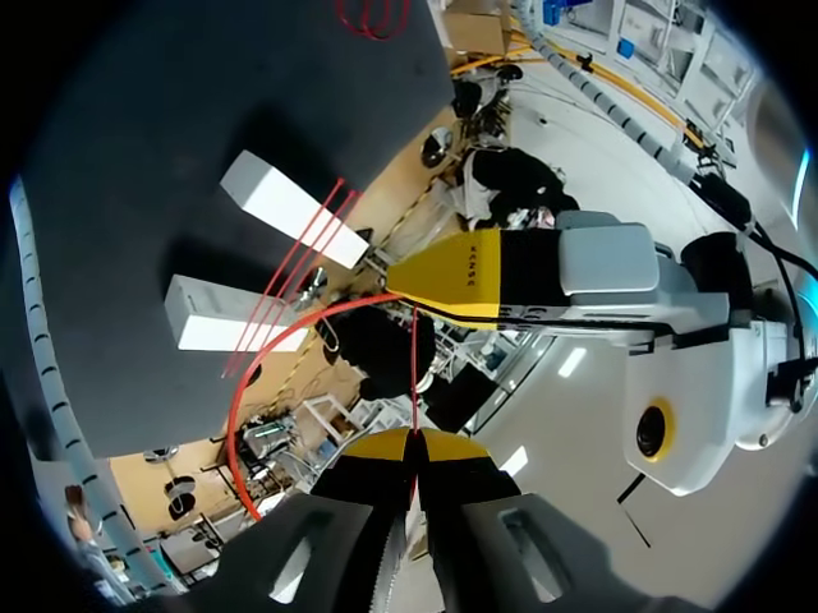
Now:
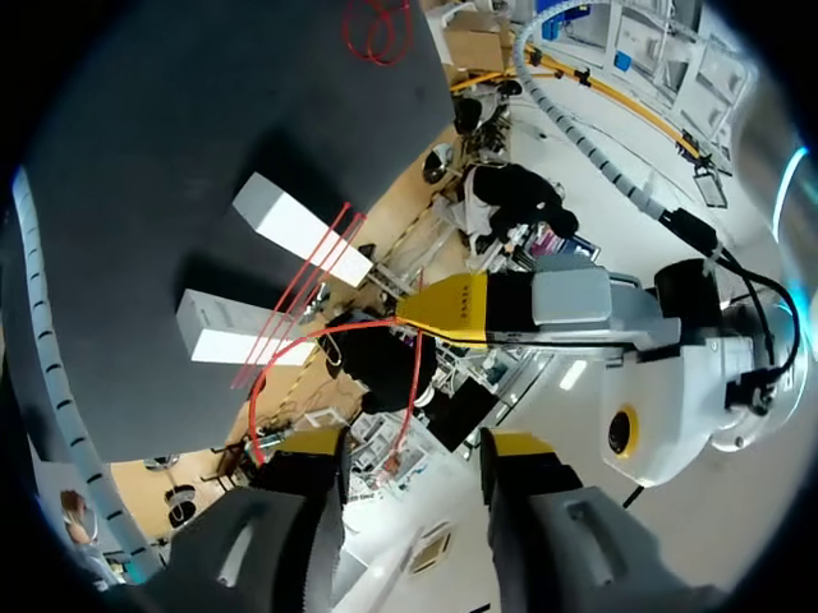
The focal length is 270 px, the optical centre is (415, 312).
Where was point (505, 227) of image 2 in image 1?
[505, 212]
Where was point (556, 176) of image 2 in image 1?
[557, 162]
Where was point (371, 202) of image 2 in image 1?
[367, 180]
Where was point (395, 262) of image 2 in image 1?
[393, 247]
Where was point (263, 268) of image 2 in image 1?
[254, 251]
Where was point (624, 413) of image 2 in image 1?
[657, 408]
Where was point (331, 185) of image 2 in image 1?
[325, 163]
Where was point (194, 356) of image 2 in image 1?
[182, 344]
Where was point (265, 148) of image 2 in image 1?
[255, 125]
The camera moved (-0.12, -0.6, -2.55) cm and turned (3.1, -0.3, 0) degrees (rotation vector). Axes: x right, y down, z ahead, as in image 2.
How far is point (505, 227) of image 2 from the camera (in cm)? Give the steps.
Match in image 1: (505, 212)
Lens distortion: too large to triangulate
Depth by eye ≈ 182.4 cm
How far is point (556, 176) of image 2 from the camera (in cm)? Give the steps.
Match in image 1: (557, 162)
Lens distortion: too large to triangulate
Depth by eye ≈ 249.0 cm
